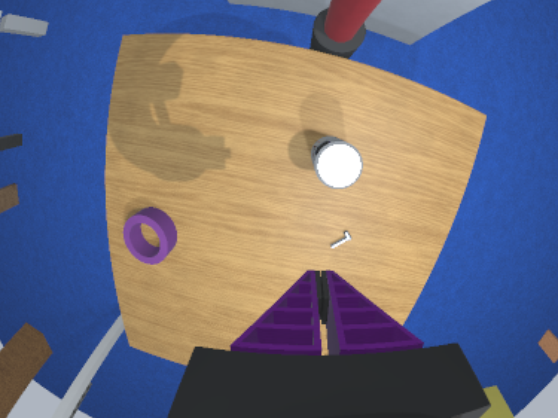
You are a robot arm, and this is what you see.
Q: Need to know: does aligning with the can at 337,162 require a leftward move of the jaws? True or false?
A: false
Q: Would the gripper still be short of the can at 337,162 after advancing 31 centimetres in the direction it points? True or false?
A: false
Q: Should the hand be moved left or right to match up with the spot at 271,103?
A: The answer is left.
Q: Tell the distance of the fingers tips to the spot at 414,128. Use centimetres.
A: That's about 41.7 centimetres.
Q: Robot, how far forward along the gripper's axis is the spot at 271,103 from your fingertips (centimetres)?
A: Roughly 35.6 centimetres.
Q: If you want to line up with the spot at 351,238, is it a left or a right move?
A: Right, as far as I can tell.
